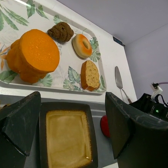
Input: left or right of the jaws: the leaf-print tray @ (1, 8)
Output: Left.
Input: Relative to the gripper, how far over to the left or right is the bread @ (34, 57)?
Output: Left 9.3 centimeters.
Input: If I'm looking through this camera, how far away is the bread @ (34, 57)?
Output: 33.5 centimeters.
